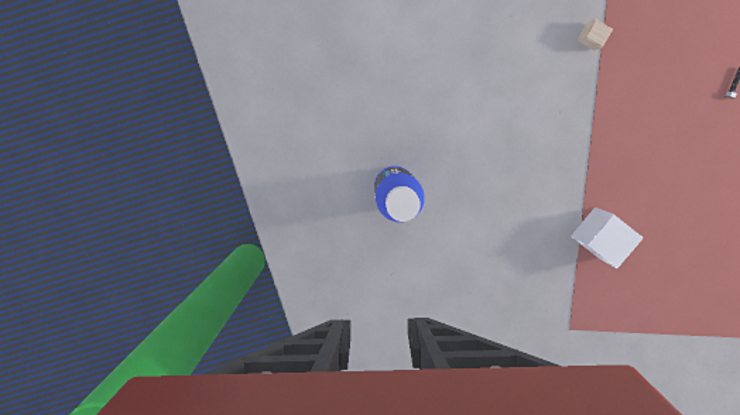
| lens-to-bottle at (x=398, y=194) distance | 0.427 meters |
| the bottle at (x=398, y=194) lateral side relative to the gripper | right |
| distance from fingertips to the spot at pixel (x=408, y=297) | 0.448 meters |
